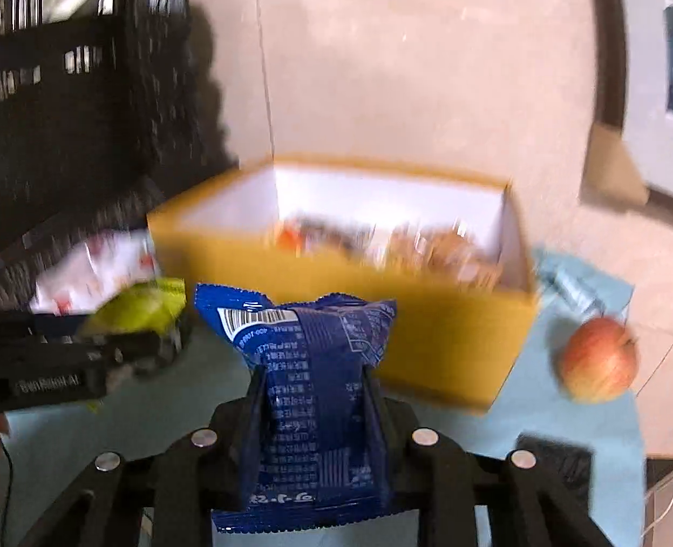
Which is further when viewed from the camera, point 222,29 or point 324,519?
point 222,29

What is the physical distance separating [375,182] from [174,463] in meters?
0.39

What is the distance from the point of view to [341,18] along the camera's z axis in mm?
352

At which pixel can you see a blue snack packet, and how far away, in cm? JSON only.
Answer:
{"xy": [314, 365], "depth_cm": 10.8}

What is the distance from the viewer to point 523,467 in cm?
6.0

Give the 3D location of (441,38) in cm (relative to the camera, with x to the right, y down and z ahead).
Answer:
(13.6, -29.7, 32.5)

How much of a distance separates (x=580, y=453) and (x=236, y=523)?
0.25 metres

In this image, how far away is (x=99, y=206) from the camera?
1.365 ft

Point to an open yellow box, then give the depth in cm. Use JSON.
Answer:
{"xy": [428, 338], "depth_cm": 20.7}

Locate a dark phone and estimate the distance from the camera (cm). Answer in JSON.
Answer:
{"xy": [555, 462], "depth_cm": 17.9}

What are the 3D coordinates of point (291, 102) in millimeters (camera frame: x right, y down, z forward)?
(-64, -260, 452)

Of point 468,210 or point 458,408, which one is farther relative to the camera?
point 468,210

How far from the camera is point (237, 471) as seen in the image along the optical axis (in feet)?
0.21

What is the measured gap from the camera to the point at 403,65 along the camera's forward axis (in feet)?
1.20

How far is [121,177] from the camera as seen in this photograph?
45.5 cm

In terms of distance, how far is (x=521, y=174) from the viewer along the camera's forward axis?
38.3 centimetres

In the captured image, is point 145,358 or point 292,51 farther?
point 292,51

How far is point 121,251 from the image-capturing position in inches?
13.50

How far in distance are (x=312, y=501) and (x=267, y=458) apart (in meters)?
0.02

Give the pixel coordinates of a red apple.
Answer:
(599, 359)

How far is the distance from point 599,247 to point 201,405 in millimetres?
542
